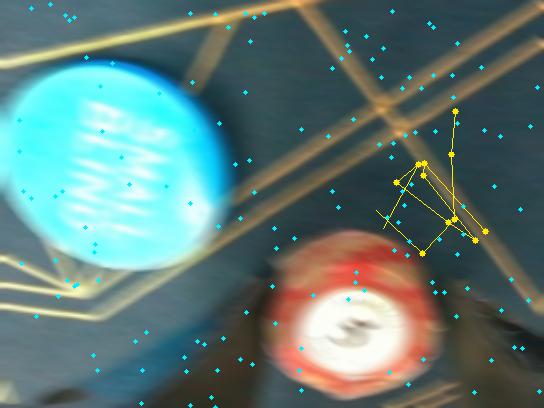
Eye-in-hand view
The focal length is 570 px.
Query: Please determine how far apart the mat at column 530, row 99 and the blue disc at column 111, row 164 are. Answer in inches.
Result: 3.7 in
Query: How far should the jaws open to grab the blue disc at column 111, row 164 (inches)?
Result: 2.0 in
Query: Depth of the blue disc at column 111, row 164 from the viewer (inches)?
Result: 4.9 in
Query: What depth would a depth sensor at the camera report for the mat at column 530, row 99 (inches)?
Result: 4.9 in
